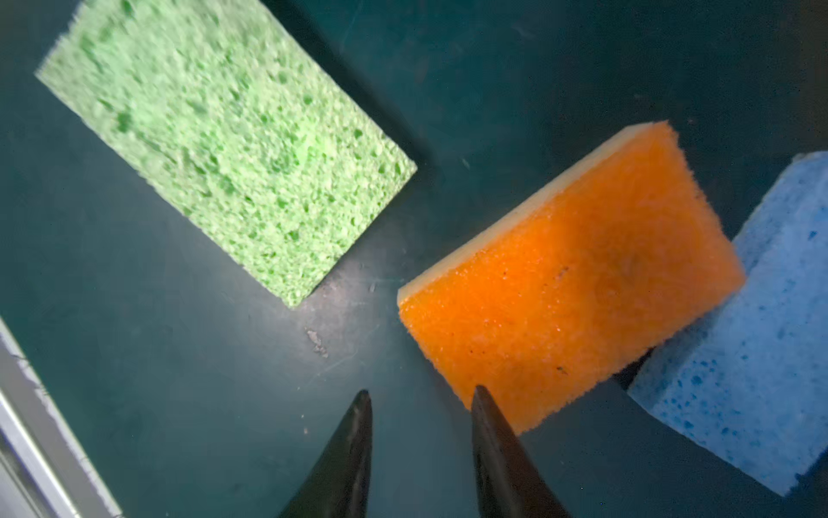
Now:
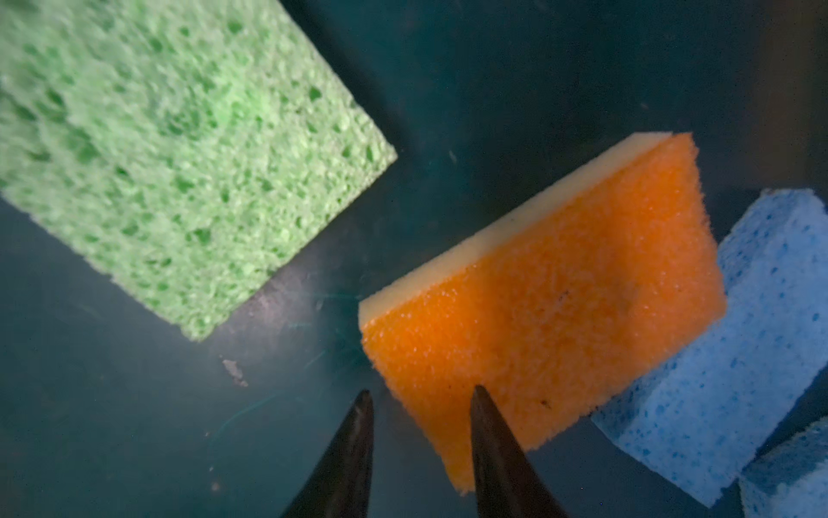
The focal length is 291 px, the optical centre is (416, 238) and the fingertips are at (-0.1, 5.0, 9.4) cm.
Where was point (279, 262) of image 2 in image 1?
[341, 251]
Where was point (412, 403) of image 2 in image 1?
[441, 363]
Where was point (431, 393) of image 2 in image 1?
[456, 355]
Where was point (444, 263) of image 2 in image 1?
[465, 248]
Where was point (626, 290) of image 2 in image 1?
[626, 264]
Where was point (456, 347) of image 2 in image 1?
[473, 317]
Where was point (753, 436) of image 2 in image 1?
[825, 417]
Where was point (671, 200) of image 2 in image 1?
[657, 180]
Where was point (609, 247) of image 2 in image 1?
[601, 227]
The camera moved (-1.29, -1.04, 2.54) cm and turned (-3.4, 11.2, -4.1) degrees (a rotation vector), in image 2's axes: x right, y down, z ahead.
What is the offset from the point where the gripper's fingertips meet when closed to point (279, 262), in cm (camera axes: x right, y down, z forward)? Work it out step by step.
In image 1: (341, 251)
Lens distortion: small
Without the rotation = (341, 251) rotated by (3.4, -11.2, 4.1) degrees = (276, 226)
Parallax in y = 226 - 262 = -36 px
Pixels from centre = 226 - 238 = -12 px
Depth = (focal length * move down - pixels from centre * move ahead) / parallax = (291 * (-1.04) - (-12) * 2.54) / (-36) = (-302.64 - (-30.48)) / (-36) = -272.16 / (-36) = 7.6 cm
Right of the camera = (x - centre x) * depth / focal length = (279 - 416) * 7.6 / 291 = -3.6 cm
Down from the camera = (y - centre y) * depth / focal length = (262 - 238) * 7.6 / 291 = 0.6 cm
From the fingertips = (right, down, depth) - fingertips = (-3.6, 0.6, 7.6) - (-0.1, 5.0, 9.4) = (-3.5, -4.4, -1.8) cm
Between the fingers? no
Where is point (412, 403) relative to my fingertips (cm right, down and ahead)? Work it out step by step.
In image 1: (441, 363)
Lens distortion: small
Without the rotation = (441, 363) rotated by (3.4, -11.2, 4.1) degrees = (376, 343)
Parallax in y = 343 - 403 = -60 px
Pixels from centre = 343 - 238 = 105 px
Depth = (focal length * move down - pixels from centre * move ahead) / parallax = (291 * (-1.04) - 105 * 2.54) / (-60) = (-302.64 - 266.7) / (-60) = -569.34 / (-60) = 9.5 cm
Right of the camera ≈ -0.1 cm
Down from the camera ≈ 5.0 cm
From the fingertips = (right, down, depth) - fingertips = (-0.1, 5.0, 9.5) - (-0.1, 5.0, 9.4) = (0.0, 0.0, 0.1) cm
Between the fingers? yes
